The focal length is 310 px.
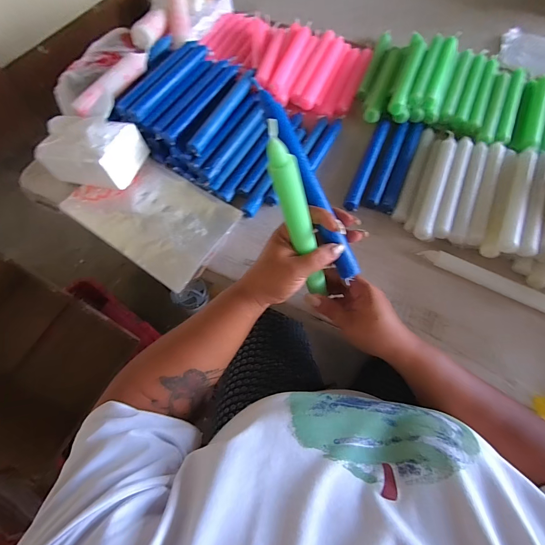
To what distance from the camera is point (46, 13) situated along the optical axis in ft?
5.64

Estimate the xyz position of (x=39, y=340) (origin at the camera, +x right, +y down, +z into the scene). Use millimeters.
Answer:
(-637, 188, 862)

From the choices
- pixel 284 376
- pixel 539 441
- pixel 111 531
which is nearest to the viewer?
pixel 111 531

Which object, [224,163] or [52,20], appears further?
[52,20]

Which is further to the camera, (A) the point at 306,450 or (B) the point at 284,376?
(B) the point at 284,376

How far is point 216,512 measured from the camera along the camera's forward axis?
0.622ft

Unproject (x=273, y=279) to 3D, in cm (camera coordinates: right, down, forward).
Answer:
(0.2, 0.7, 32.2)

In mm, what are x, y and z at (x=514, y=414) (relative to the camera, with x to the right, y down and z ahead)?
(241, 141, 301)

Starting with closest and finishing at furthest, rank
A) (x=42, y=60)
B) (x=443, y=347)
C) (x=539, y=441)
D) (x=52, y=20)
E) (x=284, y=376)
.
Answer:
(x=539, y=441) → (x=443, y=347) → (x=284, y=376) → (x=42, y=60) → (x=52, y=20)

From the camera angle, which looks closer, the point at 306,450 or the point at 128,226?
the point at 306,450

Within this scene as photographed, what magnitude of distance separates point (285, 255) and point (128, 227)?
0.958 ft

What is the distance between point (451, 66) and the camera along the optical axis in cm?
55.7

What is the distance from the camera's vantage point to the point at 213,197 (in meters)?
0.49

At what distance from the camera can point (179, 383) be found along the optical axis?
12.78 inches

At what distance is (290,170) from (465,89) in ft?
1.63

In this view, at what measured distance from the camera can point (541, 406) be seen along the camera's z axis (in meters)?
0.36

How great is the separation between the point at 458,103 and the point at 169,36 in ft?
1.74

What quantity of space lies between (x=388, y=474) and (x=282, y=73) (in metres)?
0.60

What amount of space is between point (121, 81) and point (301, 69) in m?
0.31

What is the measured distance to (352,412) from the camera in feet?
0.90

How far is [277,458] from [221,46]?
0.76 m

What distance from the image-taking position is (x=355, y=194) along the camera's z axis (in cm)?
47.6

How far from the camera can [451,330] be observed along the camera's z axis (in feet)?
1.30
